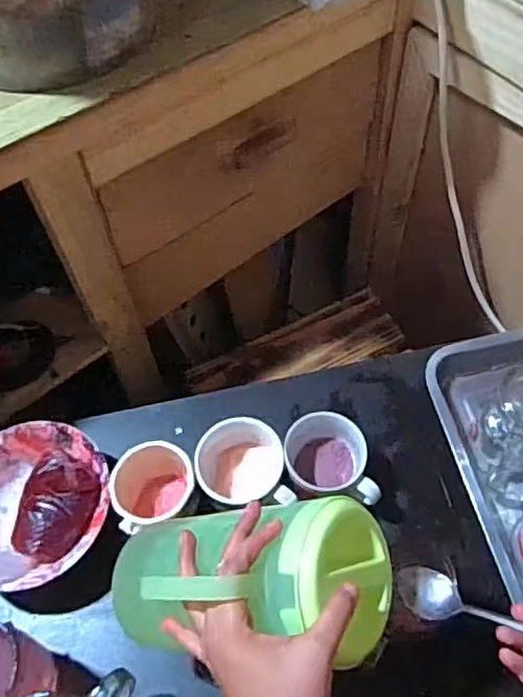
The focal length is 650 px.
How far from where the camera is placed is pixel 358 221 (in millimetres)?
1096

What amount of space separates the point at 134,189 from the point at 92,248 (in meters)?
0.08

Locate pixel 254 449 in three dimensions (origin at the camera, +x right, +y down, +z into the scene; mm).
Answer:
(-6, 105, 697)

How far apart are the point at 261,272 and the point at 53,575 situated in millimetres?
568

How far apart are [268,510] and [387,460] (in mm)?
258

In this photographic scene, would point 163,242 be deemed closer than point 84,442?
No

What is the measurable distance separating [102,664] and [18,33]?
21.87 inches

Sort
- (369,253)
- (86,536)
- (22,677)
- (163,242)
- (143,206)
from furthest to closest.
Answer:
(369,253) → (163,242) → (143,206) → (86,536) → (22,677)

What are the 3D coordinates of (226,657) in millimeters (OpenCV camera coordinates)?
(-21, 192, 423)

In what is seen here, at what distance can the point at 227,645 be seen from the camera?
0.42 meters

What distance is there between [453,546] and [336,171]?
1.844 feet

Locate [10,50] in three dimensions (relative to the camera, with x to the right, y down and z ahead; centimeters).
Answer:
(-21.3, -25.5, 55.6)

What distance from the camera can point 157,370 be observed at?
0.94m

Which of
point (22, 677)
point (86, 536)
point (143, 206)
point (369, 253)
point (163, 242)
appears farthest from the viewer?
point (369, 253)

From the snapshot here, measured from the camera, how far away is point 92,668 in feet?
2.04

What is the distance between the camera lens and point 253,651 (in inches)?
16.27

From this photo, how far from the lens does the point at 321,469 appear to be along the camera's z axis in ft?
2.29

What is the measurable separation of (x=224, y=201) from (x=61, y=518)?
44.1 cm

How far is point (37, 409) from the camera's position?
3.197 ft

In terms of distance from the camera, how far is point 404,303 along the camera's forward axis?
3.688ft

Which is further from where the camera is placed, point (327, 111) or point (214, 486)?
point (327, 111)

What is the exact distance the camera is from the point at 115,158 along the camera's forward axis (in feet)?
2.10

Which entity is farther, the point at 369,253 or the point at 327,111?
the point at 369,253
